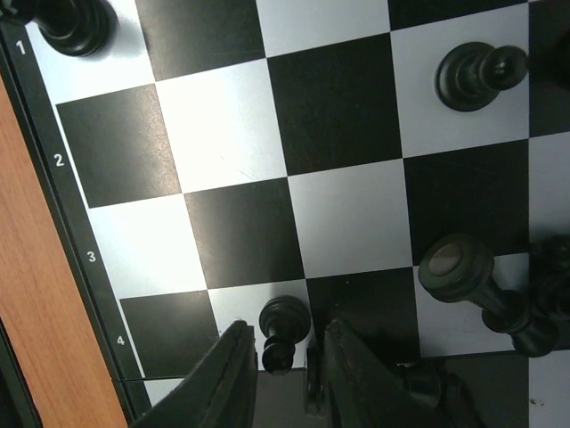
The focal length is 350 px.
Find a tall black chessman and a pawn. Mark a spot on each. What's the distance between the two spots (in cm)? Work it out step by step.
Tall black chessman: pixel (76, 27), depth ≈ 8.5 cm
Pawn: pixel (477, 70), depth ≈ 7.1 cm
Difference across the image ≈ 9.3 cm
Depth difference = 8.5 - 7.1 = 1.4 cm
Total distance = √(difference across the image² + depth difference²) = √(9.3² + 1.4²) = 9.4 cm
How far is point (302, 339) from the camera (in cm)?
10.5
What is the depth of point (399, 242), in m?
0.099
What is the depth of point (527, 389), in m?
0.108
